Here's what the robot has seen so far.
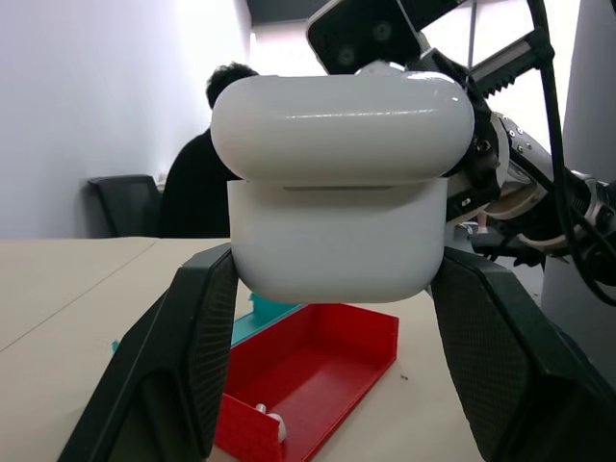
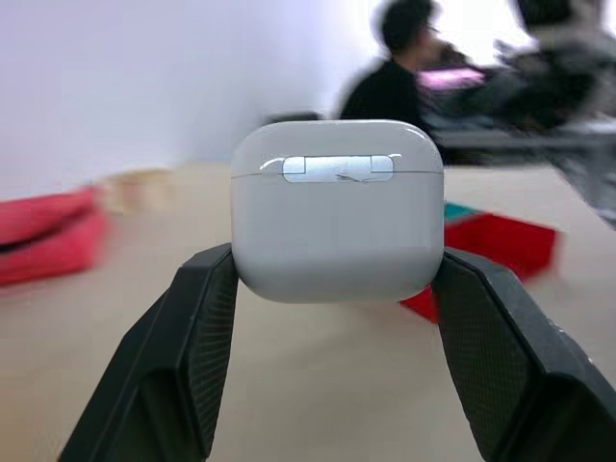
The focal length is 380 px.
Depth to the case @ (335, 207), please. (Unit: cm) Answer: 8.8
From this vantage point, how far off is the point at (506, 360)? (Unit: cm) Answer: 6.2
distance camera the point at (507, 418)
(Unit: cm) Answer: 6.2
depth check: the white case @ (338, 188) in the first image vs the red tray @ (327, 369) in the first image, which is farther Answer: red tray
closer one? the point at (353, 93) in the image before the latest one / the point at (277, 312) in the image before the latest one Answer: point at (353, 93) in the image before the latest one
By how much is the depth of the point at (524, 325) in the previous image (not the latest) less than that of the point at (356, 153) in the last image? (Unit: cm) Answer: 2.5
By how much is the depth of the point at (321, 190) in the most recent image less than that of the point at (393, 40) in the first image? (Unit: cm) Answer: 7.6
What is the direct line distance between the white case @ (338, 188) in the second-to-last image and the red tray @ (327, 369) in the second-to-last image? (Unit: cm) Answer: 25.8
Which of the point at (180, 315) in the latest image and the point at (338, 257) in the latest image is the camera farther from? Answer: point at (338, 257) in the latest image
